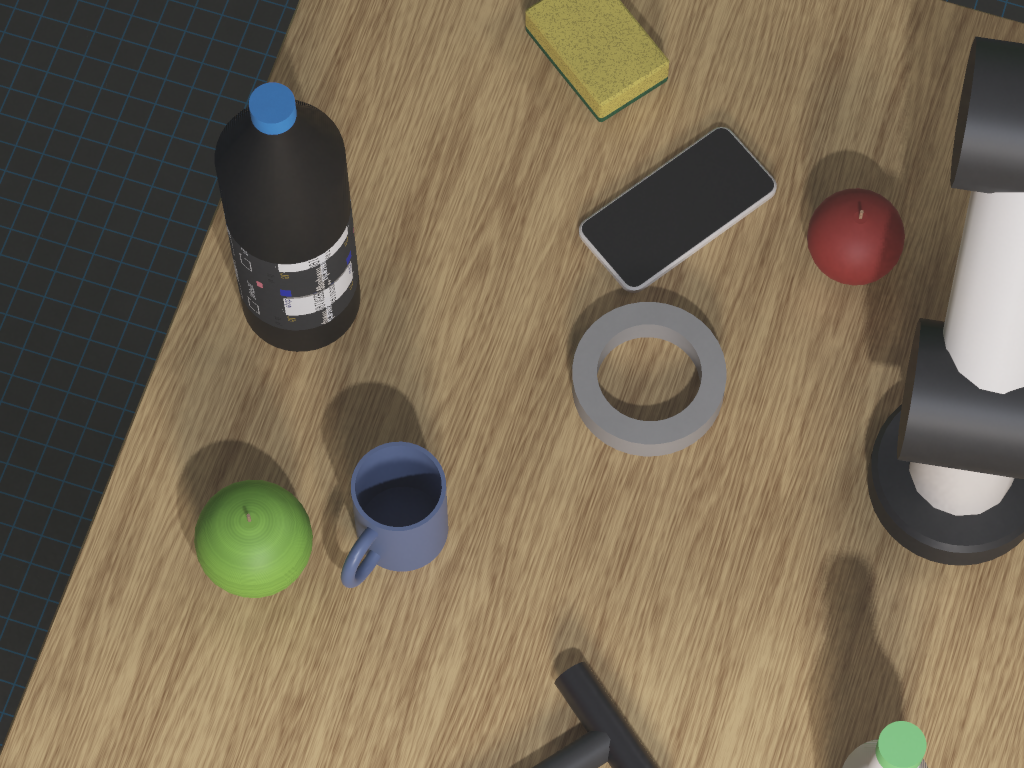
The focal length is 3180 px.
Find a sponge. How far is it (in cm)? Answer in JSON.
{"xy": [598, 51], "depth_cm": 239.2}
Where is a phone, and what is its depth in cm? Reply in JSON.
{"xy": [677, 209], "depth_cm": 236.7}
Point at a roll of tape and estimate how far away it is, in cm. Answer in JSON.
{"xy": [666, 329], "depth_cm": 231.7}
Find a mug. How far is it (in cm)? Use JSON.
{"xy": [396, 511], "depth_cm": 228.1}
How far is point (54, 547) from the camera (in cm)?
320.2
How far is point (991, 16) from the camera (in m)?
2.438
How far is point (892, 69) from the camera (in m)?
2.421
